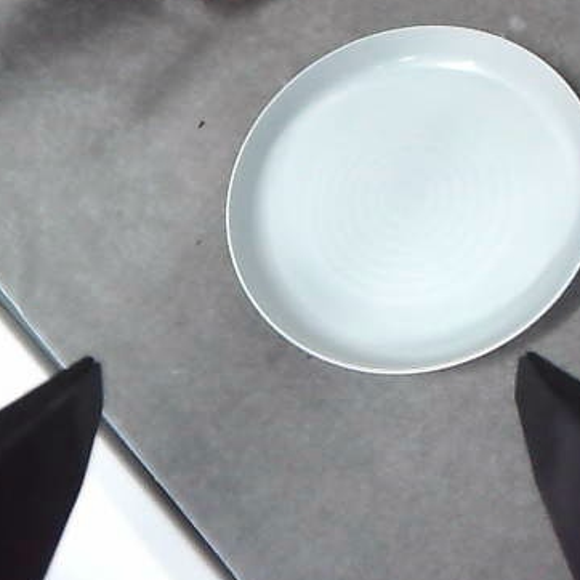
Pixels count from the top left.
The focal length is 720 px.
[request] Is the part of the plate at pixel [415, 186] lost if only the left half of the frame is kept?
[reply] Yes
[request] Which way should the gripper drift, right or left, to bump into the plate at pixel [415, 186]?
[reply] Right
